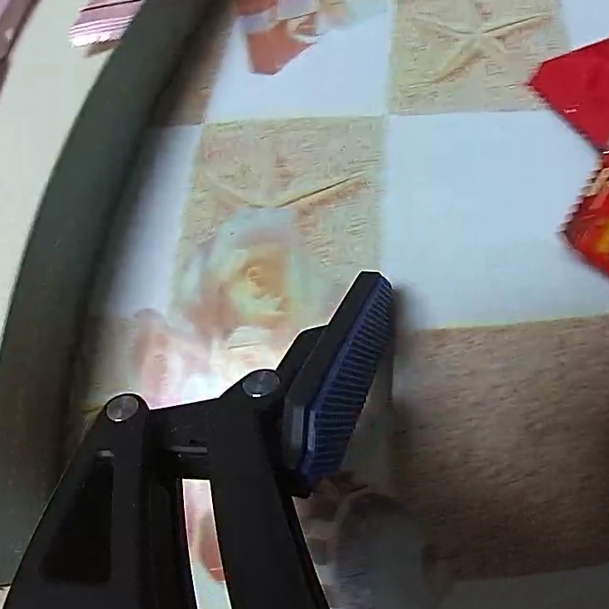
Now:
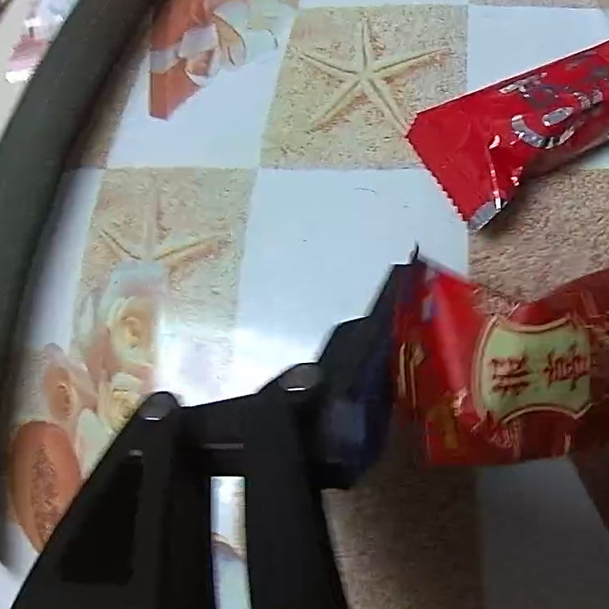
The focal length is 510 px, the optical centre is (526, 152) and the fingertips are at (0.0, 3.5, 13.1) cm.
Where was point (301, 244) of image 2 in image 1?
[445, 179]
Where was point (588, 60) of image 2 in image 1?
out of view
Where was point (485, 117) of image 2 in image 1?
out of view
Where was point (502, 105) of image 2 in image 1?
out of view
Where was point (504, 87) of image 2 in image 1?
out of view
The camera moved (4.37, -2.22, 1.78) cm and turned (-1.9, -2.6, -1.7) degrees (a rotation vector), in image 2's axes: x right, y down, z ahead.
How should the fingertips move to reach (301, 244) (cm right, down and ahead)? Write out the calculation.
Match in image 1: (445, 179)
Lens distortion: too large to triangulate
Depth: about 12.6 cm
Right of the camera: about -6.0 cm
Down from the camera: about 2.5 cm
Offset = (right, down, depth) - fingertips = (-6.0, 2.5, 12.6) - (0.0, 3.5, 13.1) = (-6.0, -1.0, -0.5) cm
Between the fingers? no
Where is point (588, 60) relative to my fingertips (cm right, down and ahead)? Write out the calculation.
Match in image 1: out of view, so can't triangulate
Depth: about 14.6 cm
Right of the camera = (x - centre x) * depth / focal length = (588 - 526) * 14.6 / 510 = 1.8 cm
Down from the camera = (y - centre y) * depth / focal length = (60 - 152) * 14.6 / 510 = -2.6 cm
Offset = (right, down, depth) - fingertips = (1.8, -2.6, 14.6) - (0.0, 3.5, 13.1) = (1.8, -6.1, 1.5) cm
Between the fingers? no
